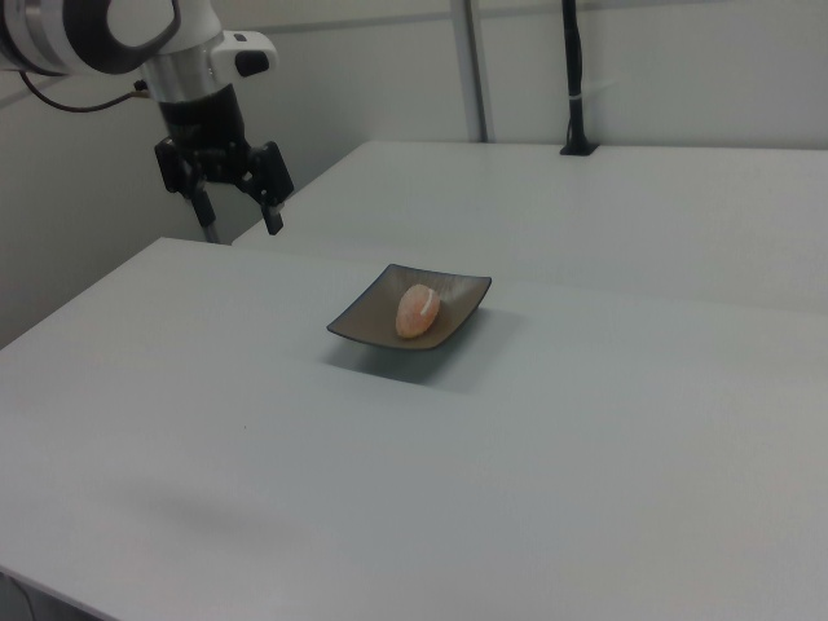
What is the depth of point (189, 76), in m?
0.741
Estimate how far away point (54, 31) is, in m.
0.628
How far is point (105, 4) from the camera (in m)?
0.625
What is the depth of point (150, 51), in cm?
67.6
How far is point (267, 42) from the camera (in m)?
0.779
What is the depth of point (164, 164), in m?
0.860
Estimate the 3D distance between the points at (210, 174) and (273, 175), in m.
0.079
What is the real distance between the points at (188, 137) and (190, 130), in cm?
1.0
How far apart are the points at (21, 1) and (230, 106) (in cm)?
20.9
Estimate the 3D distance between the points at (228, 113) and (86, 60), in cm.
16.9
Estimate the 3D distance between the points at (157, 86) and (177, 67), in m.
0.032
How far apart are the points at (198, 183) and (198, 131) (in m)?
0.085
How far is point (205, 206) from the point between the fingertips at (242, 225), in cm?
4.9
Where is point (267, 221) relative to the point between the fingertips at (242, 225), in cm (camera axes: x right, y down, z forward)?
3.5, 0.0, -3.6
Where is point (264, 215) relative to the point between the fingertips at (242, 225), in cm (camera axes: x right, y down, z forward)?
3.3, -0.7, -4.1
